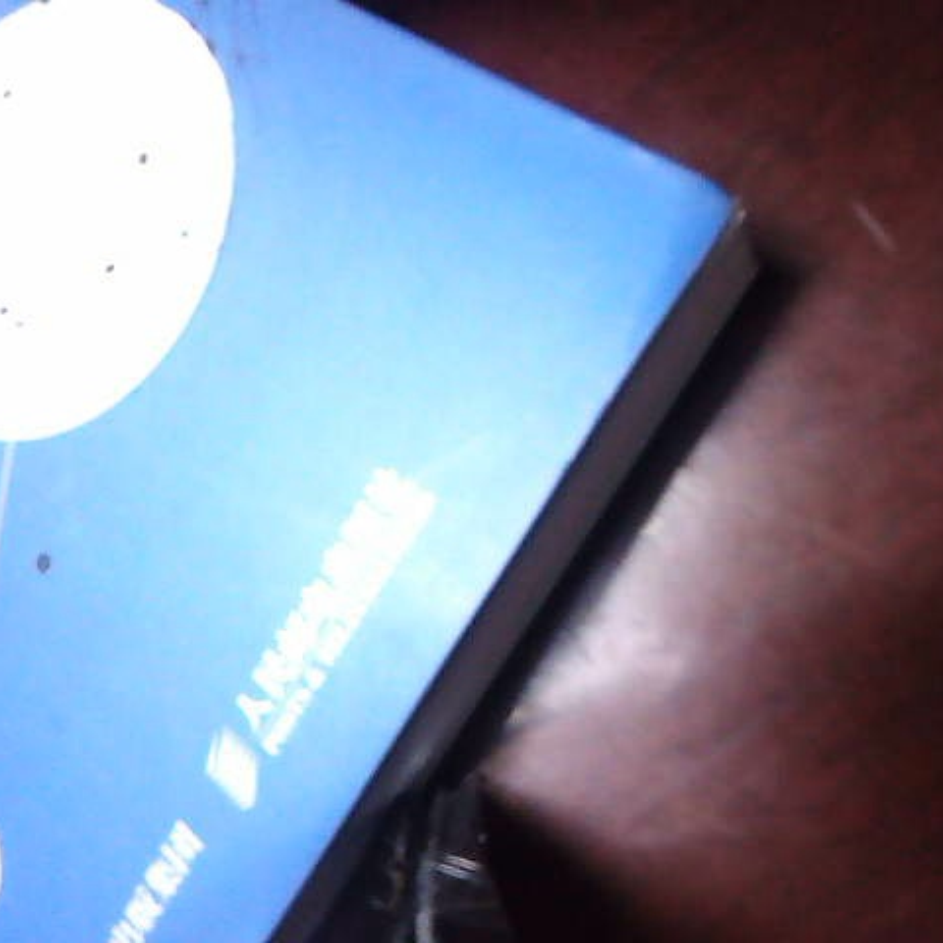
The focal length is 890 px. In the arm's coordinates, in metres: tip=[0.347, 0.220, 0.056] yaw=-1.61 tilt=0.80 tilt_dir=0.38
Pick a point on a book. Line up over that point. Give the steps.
Book: pixel (283, 332)
Where the gripper would land: (418, 816)
Error right in the image ~ -0.008 m
Error up in the image ~ 0.050 m
Image right, in the arm's axes = (cos(yaw), sin(yaw)) = (cos(-1.61), sin(-1.61)) = (-0.039, -0.999)
Image up, in the arm's axes = (-sin(yaw), cos(yaw)) = (0.999, -0.039)
Move = error right * image right + error up * image up = -0.008 * (-0.039, -0.999) + 0.050 * (0.999, -0.039) = (0.050, 0.006) m
Target = tip + move = (0.347, 0.220) + (0.050, 0.006) = (0.397, 0.226) m
Distance to move = sqrt(0.050**2 + 0.006**2) = 0.050 m
Lined up already (within 0.02 m)? 0.050 >= 0.02, so no
